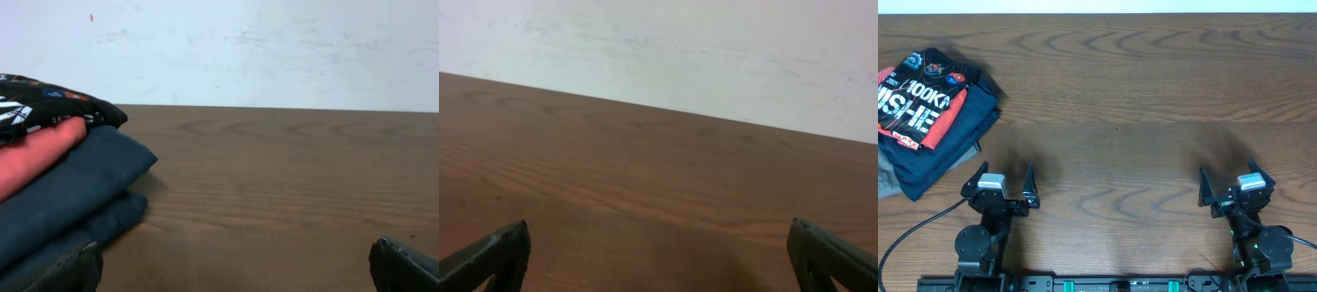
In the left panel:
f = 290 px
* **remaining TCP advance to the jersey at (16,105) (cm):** 15.2
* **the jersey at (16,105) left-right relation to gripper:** left
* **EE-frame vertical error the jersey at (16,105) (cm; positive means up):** +0.6
